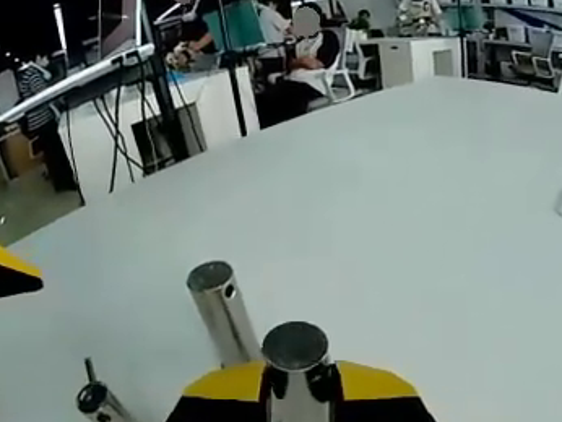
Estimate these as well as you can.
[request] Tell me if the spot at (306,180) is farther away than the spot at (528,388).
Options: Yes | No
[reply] Yes
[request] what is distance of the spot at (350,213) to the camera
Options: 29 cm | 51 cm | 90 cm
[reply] 29 cm
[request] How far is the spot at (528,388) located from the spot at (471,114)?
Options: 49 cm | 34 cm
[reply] 49 cm
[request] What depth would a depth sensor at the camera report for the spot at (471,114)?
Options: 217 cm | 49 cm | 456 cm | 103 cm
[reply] 49 cm
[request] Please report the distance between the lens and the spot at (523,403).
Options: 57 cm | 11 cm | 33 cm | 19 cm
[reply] 11 cm
